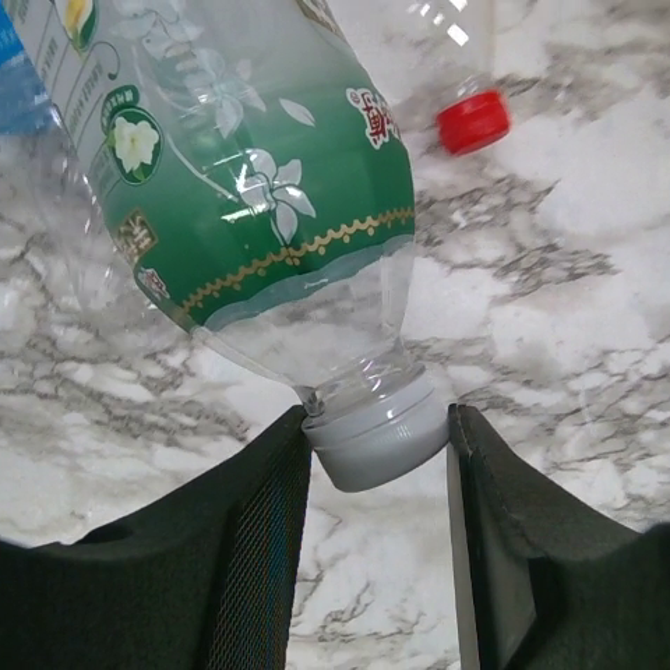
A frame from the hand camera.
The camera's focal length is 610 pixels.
How long is the red cap at pixel (471,122), as best you can tell?
[a] 11.7 cm
[b] 3.0 cm
[c] 1.5 cm
[d] 5.9 cm
[b] 3.0 cm
the depth at the red cap at pixel (471,122)?
[a] 48.5 cm
[b] 25.6 cm
[c] 13.6 cm
[d] 91.6 cm
[b] 25.6 cm
What does the red cap at pixel (471,122) measure across?
2.1 cm
